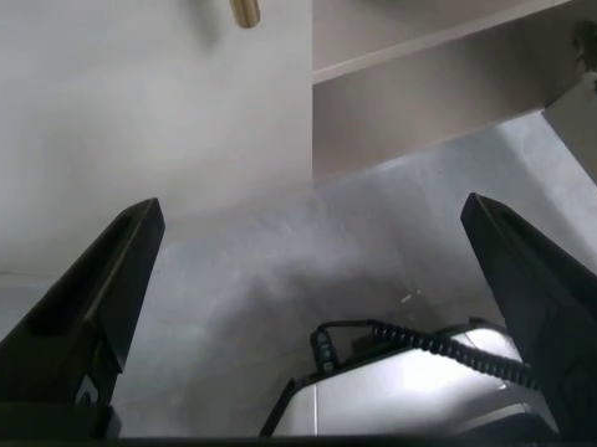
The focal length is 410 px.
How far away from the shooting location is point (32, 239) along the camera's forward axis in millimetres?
403

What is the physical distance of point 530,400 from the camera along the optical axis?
45.4 cm

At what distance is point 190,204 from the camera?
1.578 ft

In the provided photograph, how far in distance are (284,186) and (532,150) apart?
501 mm

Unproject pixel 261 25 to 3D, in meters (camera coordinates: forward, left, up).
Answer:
(0.219, 0.020, 0.106)

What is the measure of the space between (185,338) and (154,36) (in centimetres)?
59.5

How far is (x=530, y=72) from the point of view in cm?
64.0

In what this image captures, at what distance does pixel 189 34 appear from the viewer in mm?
205

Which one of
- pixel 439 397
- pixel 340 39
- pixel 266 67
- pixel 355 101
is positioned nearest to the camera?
pixel 266 67

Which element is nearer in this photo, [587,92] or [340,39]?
[340,39]

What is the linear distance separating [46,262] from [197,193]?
0.733 feet

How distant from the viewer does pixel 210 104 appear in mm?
279

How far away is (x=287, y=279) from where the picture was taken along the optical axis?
717 millimetres

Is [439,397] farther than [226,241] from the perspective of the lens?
No

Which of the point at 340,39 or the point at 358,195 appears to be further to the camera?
the point at 358,195

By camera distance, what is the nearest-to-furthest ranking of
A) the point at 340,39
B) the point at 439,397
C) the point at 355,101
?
the point at 340,39
the point at 439,397
the point at 355,101

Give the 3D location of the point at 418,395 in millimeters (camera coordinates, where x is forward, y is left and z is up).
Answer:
(454, -133, -192)

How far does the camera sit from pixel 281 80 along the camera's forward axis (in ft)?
0.928

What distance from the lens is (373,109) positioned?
635mm

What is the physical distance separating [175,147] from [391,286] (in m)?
0.501

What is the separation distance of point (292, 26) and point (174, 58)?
0.224ft

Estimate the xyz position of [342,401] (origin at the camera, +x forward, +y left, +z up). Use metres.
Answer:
(0.450, -0.048, -0.198)

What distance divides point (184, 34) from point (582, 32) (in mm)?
556
